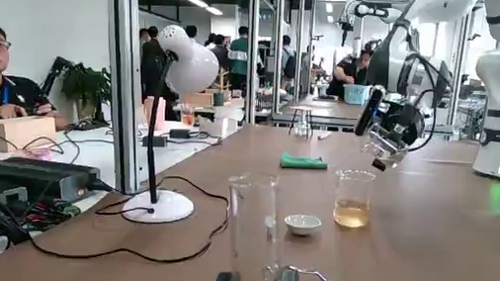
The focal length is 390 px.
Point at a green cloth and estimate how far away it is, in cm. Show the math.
Location: (288, 162)
Edge pixels: (281, 160), (325, 162)
Size in pixels = sqrt((325 - 281)^2 + (162 - 160)^2) = 44 px
Actual size ≈ 14.2 cm
Depth = focal length * actual size / size in pixels = 390 * 14.2 / 44 = 125.9 cm
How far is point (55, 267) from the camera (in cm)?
54.2
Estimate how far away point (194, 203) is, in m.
0.829
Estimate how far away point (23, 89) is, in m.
1.931
